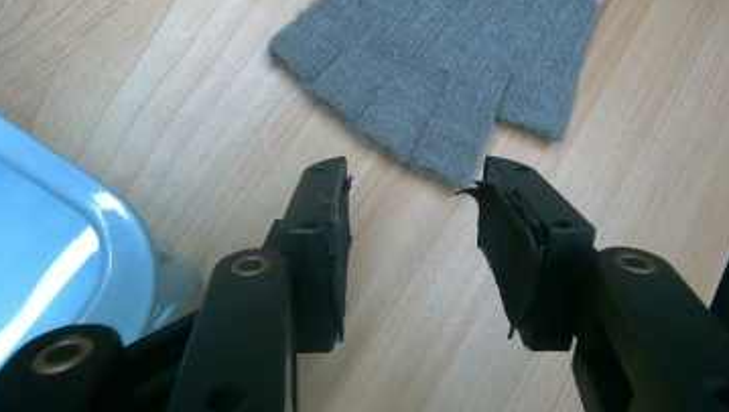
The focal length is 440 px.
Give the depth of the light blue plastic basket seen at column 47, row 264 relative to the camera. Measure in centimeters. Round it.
14
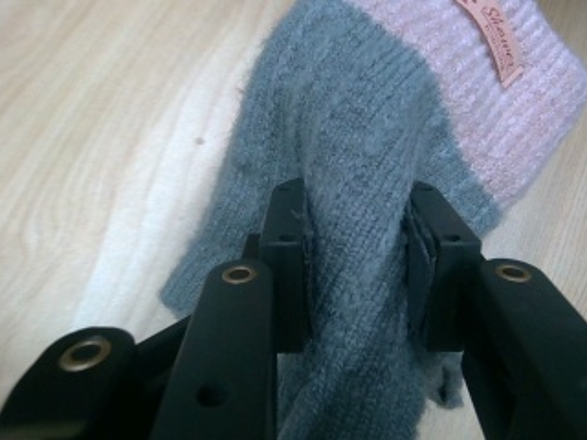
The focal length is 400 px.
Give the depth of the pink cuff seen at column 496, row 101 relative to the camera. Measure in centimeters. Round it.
10
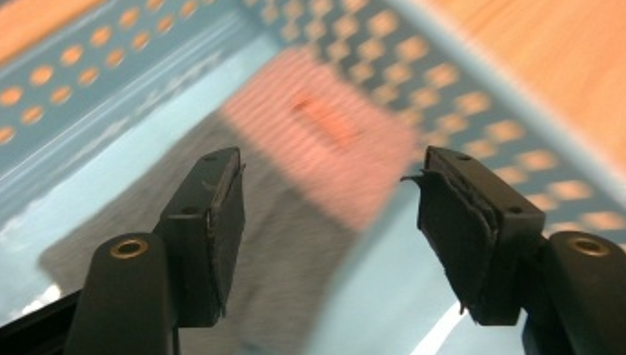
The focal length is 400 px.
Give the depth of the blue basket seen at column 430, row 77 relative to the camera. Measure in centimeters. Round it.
15
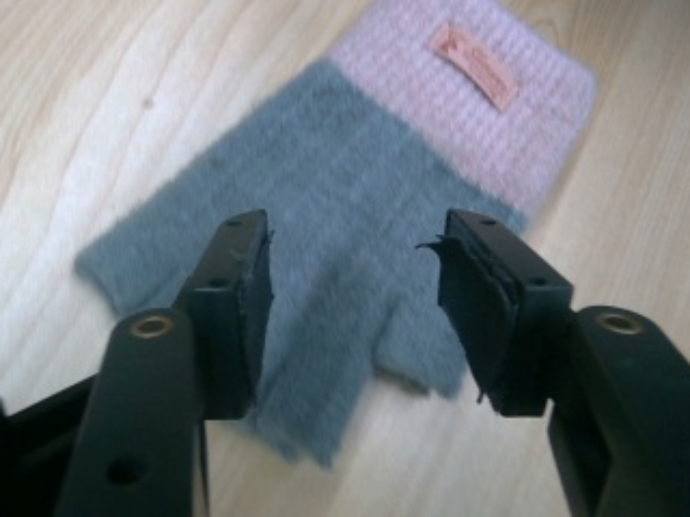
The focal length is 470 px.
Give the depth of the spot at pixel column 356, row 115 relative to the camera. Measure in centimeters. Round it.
18
